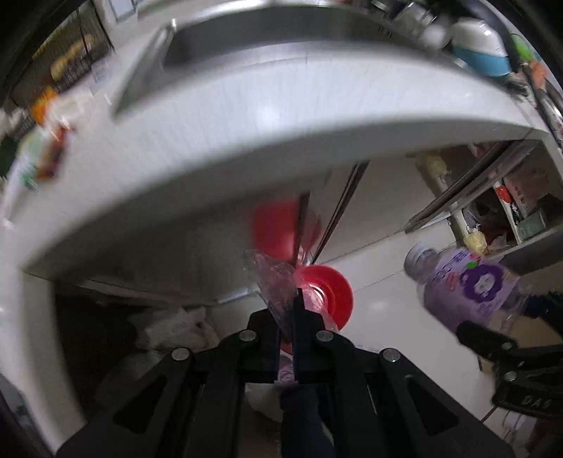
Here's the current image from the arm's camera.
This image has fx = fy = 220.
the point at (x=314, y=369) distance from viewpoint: 66 mm
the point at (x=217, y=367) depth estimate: 60 mm
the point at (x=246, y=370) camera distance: 66 mm
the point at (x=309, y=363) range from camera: 69 mm
